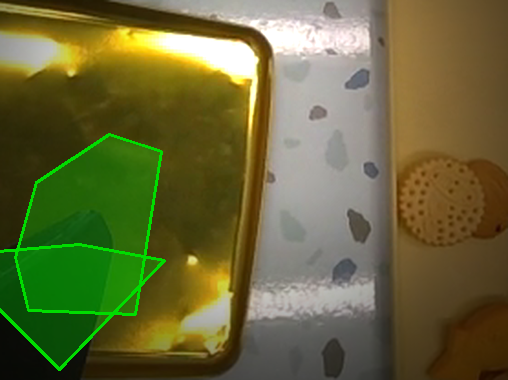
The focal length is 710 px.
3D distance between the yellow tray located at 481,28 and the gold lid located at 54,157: 23.8 cm
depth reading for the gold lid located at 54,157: 35.4 cm
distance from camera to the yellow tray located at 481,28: 38.7 cm
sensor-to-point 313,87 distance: 37.5 cm
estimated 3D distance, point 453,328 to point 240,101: 16.9 cm
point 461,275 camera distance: 39.3 cm
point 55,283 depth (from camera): 12.6 cm
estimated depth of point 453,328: 38.8 cm
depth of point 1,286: 10.8 cm
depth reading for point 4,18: 34.5 cm
